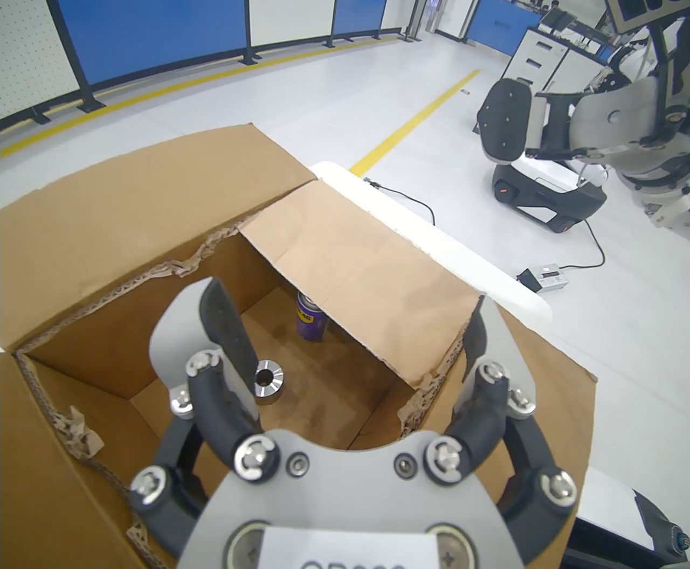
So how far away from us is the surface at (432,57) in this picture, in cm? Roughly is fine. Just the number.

380

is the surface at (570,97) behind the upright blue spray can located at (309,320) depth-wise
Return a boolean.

False

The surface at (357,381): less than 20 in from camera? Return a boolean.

True

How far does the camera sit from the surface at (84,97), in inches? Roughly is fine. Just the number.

58

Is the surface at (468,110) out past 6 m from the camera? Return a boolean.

False

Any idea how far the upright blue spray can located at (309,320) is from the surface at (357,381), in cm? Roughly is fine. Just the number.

11

